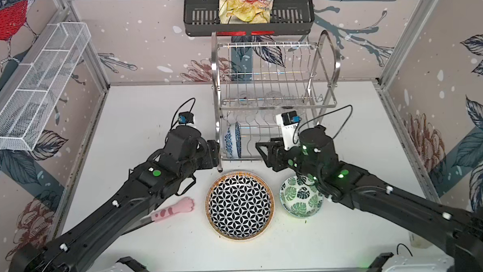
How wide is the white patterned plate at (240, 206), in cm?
19.8
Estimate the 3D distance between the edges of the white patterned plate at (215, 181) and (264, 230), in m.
0.20
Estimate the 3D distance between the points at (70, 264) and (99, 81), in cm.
93.7
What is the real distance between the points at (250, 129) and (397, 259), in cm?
54.4
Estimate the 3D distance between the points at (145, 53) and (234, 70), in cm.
36.5
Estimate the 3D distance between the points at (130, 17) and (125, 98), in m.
0.35
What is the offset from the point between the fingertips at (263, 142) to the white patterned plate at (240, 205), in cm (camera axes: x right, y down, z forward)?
-6.1, 19.5, 5.8
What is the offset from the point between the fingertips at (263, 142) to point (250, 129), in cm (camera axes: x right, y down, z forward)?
-1.9, -2.2, 20.1
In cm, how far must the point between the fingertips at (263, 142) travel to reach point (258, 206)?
20.4
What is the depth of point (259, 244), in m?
0.81
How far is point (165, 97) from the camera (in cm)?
125.3
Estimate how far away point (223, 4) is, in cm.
90.8
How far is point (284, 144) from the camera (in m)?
0.72
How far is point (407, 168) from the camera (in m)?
0.99
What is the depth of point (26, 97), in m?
0.76
